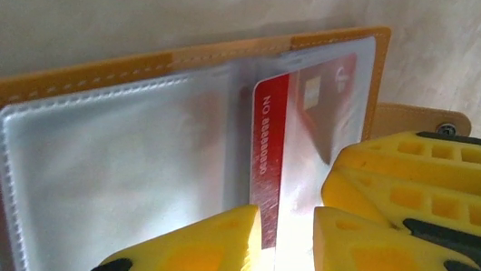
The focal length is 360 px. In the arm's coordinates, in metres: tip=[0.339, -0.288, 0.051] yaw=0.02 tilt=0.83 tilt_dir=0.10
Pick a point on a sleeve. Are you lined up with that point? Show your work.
Sleeve: pixel (109, 164)
Where the gripper would land if lowered straight down: (226, 183)
Error right in the picture ≈ -0.033 m
Error up in the picture ≈ 0.023 m
Picture right, in the arm's axes = (cos(yaw), sin(yaw)) = (cos(0.02), sin(0.02)) = (1.000, 0.020)
Picture up, in the arm's axes = (-sin(yaw), cos(yaw)) = (-0.020, 1.000)
Move = error right × picture right + error up × picture up = -0.033 × (1.000, 0.020) + 0.023 × (-0.020, 1.000) = (-0.033, 0.022) m
New position = tip + move = (0.339, -0.288) + (-0.033, 0.022) = (0.306, -0.266) m
Distance to move = √((-0.033)² + 0.022²) = 0.040 m
Lined up (within 0.02 m)? 0.040 ≥ 0.02, so no
